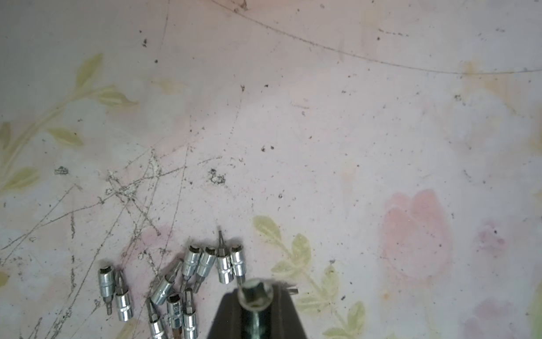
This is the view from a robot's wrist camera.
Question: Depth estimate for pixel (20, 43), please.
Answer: 18.6 centimetres

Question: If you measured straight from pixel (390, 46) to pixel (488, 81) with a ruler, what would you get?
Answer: 7.5 centimetres

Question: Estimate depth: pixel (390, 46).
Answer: 20.4 centimetres

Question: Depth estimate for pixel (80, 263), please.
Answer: 21.9 centimetres

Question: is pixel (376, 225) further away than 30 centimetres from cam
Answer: no

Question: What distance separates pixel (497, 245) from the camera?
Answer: 23.8 centimetres

